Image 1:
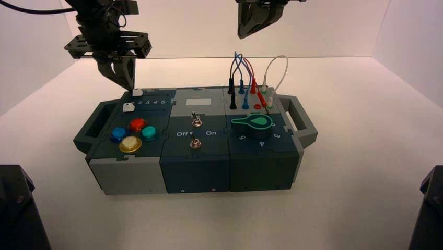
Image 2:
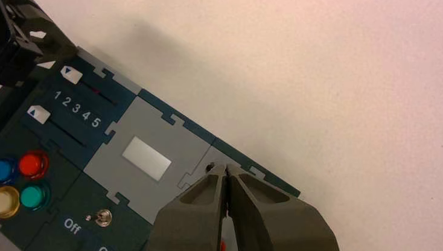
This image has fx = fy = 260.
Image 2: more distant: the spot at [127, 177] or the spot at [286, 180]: spot at [286, 180]
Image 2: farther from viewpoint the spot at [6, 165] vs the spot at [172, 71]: spot at [172, 71]
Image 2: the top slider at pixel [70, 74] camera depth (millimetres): 282
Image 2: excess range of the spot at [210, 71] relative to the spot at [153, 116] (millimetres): 100
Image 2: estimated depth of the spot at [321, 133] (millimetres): 349
